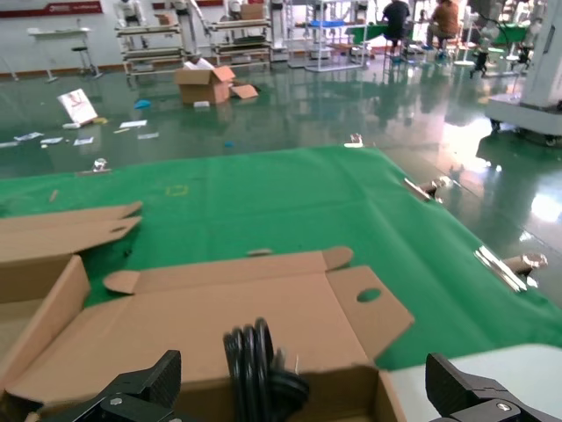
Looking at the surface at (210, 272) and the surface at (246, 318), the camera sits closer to the surface at (246, 318).
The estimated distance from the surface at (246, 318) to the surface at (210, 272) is 4.4 in.
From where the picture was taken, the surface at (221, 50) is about 228.5 in away.
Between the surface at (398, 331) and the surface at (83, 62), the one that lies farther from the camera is the surface at (83, 62).
